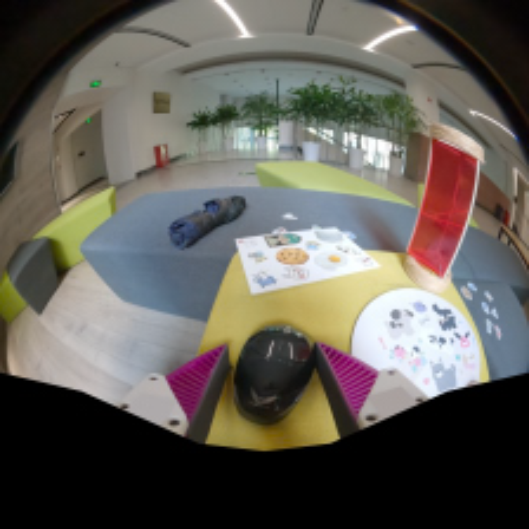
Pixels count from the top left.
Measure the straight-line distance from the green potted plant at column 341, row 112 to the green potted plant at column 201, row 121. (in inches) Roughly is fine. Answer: Approximately 167 in
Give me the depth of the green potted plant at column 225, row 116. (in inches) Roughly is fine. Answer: Approximately 190 in
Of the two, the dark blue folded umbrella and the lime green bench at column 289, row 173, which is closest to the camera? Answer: The dark blue folded umbrella
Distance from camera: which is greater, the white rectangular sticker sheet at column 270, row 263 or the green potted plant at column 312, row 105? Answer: The green potted plant
